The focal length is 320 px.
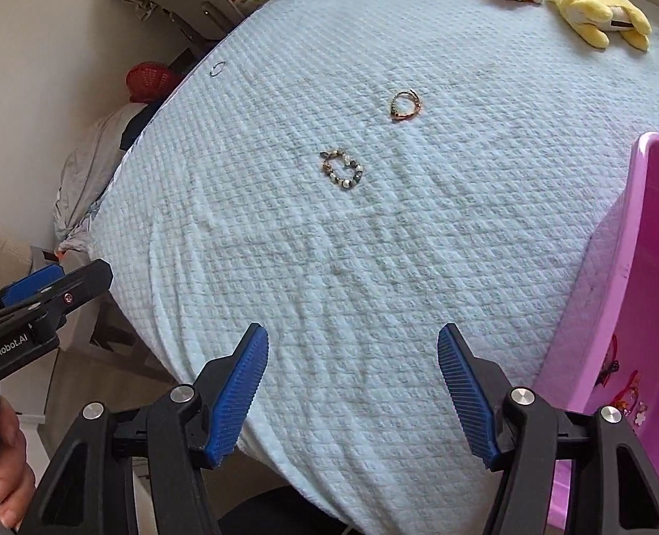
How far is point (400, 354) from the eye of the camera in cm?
37.6

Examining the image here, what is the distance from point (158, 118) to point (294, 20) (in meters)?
0.437

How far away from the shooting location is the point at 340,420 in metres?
0.374

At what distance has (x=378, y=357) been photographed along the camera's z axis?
38.1 centimetres

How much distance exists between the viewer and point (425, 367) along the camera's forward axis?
362mm

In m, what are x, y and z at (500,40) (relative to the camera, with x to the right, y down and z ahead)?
(0.326, -0.443, 0.448)

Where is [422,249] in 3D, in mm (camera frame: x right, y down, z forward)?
(118, -23, 397)

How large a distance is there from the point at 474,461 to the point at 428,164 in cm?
40.1

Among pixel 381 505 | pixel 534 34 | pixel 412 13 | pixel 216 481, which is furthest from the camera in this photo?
pixel 216 481

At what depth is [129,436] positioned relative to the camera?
0.066 m

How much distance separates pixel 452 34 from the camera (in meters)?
0.484

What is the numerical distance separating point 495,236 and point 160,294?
546 mm

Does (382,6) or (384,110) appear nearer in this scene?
(384,110)

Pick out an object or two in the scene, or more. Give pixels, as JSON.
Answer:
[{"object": "beaded bracelet", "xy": [342, 168]}, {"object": "thin silver ring", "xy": [217, 67]}, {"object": "gold-toned bangle", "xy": [406, 105]}]

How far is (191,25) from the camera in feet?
2.975

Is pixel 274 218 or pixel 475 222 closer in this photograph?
pixel 475 222

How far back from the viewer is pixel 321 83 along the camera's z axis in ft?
1.792

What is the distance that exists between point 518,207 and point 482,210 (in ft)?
0.168
